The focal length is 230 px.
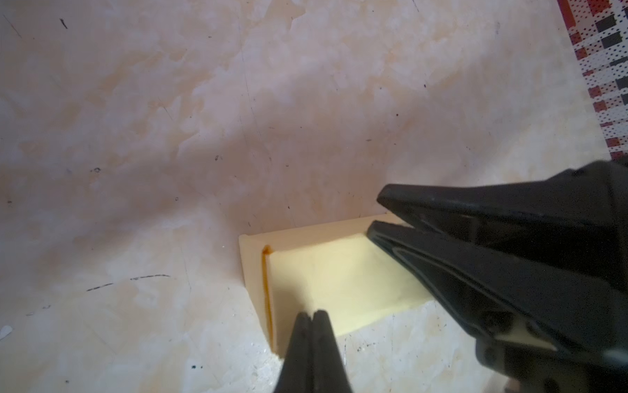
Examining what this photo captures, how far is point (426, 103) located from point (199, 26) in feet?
0.806

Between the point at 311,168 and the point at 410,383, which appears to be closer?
the point at 311,168

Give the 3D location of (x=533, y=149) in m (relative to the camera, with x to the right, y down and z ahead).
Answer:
(0.333, -0.066, 0.361)

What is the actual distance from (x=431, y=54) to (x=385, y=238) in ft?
0.908

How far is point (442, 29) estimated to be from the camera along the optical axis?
0.298 metres

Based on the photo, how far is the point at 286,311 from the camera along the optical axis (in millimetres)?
99

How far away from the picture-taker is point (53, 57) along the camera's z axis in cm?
15.4

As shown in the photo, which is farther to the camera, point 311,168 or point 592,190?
point 311,168

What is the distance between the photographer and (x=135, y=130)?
169mm

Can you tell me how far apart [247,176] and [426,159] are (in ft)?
0.667

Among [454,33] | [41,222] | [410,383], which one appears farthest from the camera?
[454,33]

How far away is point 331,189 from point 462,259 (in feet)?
0.472

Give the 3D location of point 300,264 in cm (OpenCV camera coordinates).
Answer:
(-0.6, 2.7, 10.3)

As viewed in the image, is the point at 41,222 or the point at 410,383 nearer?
the point at 41,222

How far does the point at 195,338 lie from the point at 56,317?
84mm

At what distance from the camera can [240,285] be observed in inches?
7.54

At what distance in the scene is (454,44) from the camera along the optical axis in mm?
305

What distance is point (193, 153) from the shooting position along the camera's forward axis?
18.3 cm

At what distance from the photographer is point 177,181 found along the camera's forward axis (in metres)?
0.178

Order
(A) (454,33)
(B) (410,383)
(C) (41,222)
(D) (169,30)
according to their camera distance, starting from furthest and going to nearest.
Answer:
1. (A) (454,33)
2. (B) (410,383)
3. (D) (169,30)
4. (C) (41,222)

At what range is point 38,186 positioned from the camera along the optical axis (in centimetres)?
14.8

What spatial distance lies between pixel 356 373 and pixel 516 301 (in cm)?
19.2

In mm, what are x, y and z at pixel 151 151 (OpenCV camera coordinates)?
(-120, -31, 172)
